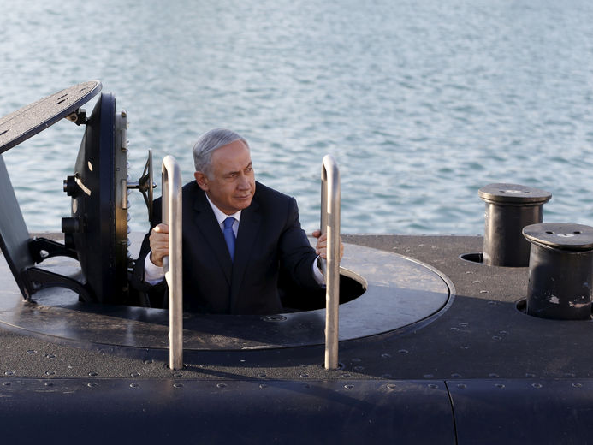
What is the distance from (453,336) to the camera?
28.1 ft

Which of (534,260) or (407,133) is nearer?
(534,260)

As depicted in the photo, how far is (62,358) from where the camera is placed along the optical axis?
25.9ft

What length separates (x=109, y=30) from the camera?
186 ft

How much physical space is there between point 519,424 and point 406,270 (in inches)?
126

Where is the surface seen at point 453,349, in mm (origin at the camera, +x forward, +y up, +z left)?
(8255, -495, -613)

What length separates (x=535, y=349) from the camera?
831 centimetres

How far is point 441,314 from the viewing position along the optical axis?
9.11 m

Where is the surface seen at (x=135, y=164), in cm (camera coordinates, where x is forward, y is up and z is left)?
(3069, 84, 233)

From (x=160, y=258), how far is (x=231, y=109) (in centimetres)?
3022

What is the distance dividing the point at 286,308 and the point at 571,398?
3.00 meters

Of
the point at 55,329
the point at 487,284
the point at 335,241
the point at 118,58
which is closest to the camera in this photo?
the point at 335,241

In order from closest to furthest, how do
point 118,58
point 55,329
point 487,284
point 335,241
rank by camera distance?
point 335,241
point 55,329
point 487,284
point 118,58

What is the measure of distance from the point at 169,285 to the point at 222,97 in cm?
3270

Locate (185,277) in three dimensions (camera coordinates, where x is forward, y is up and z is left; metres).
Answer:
(8.89, -0.23, 0.47)

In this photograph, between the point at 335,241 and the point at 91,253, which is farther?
the point at 91,253

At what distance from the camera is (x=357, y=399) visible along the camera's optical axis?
737cm

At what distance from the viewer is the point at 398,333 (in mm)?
8582

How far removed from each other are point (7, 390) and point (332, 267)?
4.00ft

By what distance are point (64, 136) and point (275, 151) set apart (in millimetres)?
4688

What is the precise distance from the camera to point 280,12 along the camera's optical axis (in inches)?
2584

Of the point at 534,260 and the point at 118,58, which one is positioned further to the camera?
the point at 118,58

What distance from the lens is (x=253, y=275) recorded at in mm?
8882
